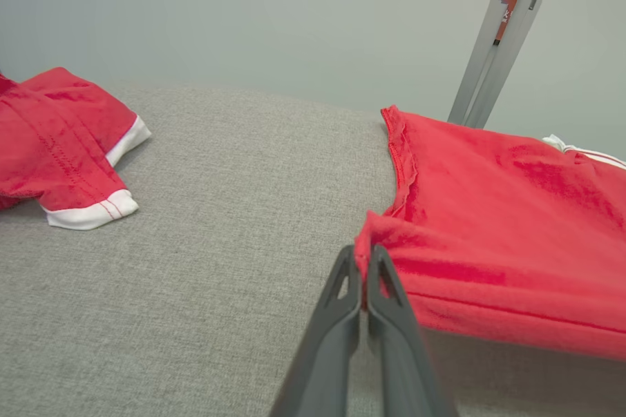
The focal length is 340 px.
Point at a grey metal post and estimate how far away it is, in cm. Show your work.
Location: (490, 63)
Edge pixels: (471, 50), (511, 68)
Size in the image = sqrt((511 - 471)^2 + (68 - 50)^2) = 44 px
Actual size ≈ 8.0 cm
Distance = focal length * actual size / size in the image = 340 * 8.0 / 44 = 61.8 cm
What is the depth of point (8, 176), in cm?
19.2
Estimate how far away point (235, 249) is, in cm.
20.9
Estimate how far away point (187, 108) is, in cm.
32.8
